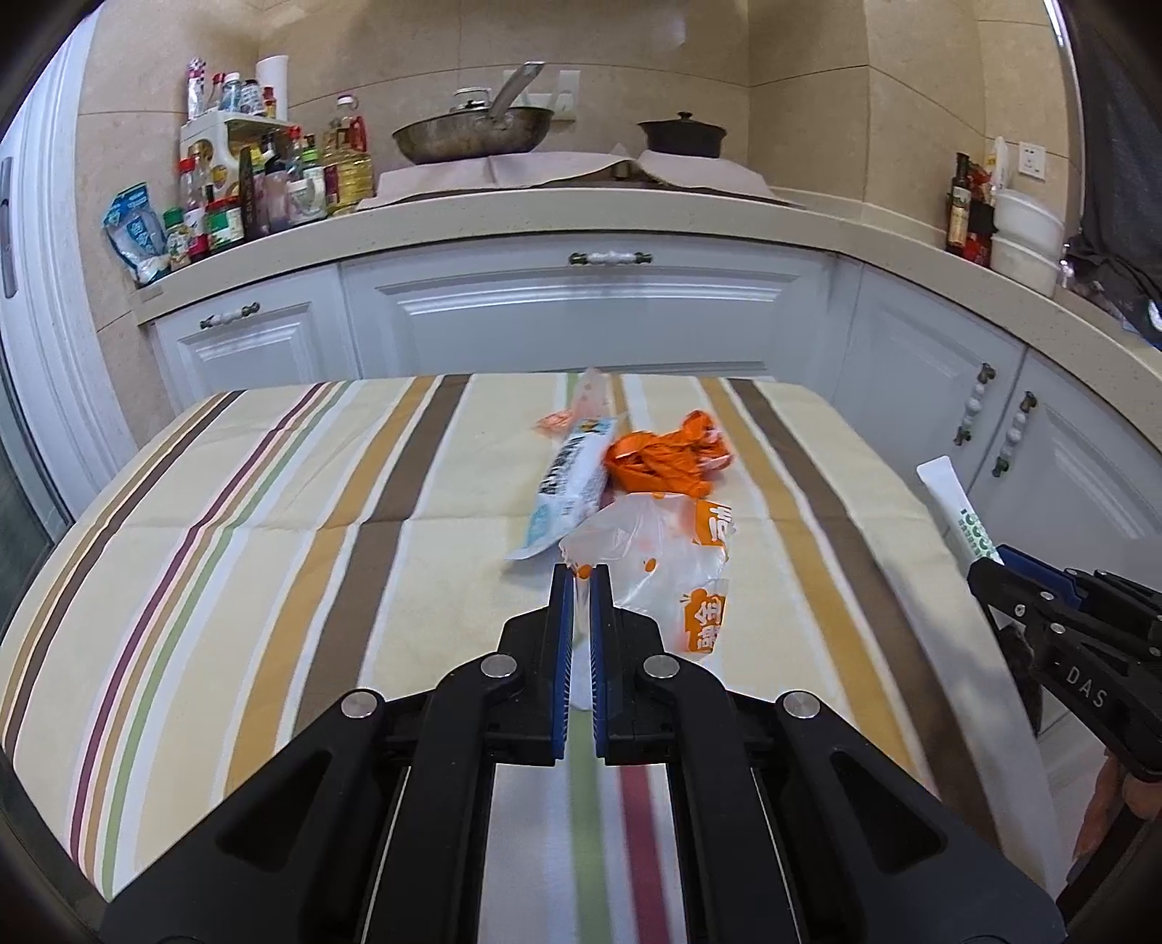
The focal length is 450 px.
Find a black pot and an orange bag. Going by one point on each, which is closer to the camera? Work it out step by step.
Black pot: pixel (680, 136), depth ≈ 69.5 cm
Orange bag: pixel (675, 460), depth ≈ 26.5 cm
Compare the depths: 26.5 < 69.5
Answer: orange bag
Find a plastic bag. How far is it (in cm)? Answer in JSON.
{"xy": [663, 549], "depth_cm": 13.2}
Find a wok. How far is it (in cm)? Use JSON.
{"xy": [478, 129], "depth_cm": 57.7}
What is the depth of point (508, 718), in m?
0.066
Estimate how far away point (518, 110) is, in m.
0.584
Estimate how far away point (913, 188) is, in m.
0.607
